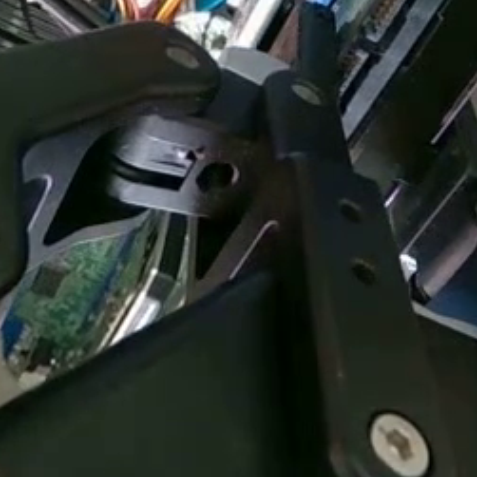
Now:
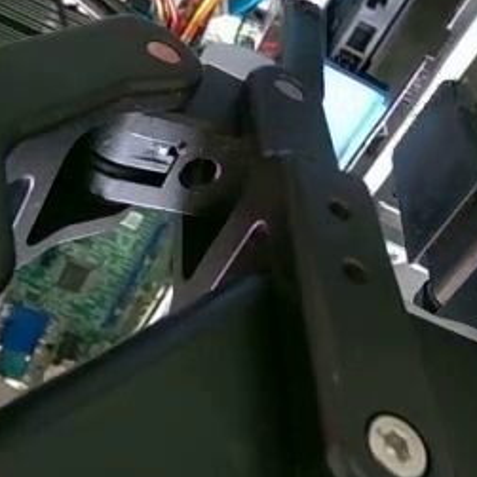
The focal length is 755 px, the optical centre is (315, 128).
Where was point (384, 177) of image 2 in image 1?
hidden
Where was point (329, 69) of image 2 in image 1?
hidden
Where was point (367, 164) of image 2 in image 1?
hidden
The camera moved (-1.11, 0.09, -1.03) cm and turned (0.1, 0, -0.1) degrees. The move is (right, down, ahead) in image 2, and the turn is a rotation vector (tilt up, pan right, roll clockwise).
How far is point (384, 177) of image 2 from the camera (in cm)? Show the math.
In image 1: hidden, so can't triangulate
Depth by eye: about 21.4 cm
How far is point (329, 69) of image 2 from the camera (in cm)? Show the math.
In image 1: hidden, so can't triangulate
Depth by eye: about 19.2 cm
